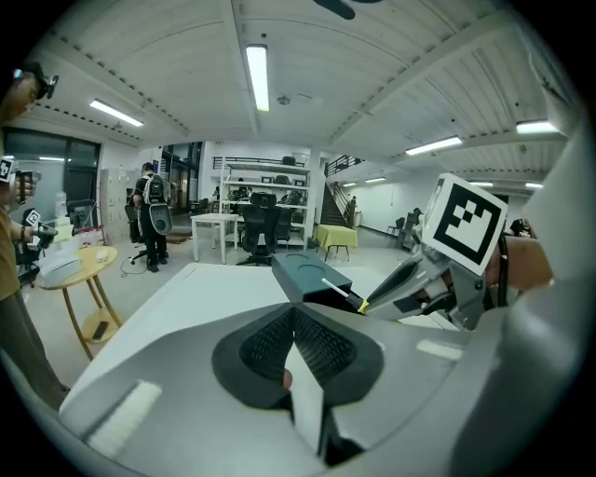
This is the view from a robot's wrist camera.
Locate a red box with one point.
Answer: Not in frame
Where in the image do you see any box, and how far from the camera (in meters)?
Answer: (312,277), 0.37 meters
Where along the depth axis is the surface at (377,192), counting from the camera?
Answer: 5.41 meters
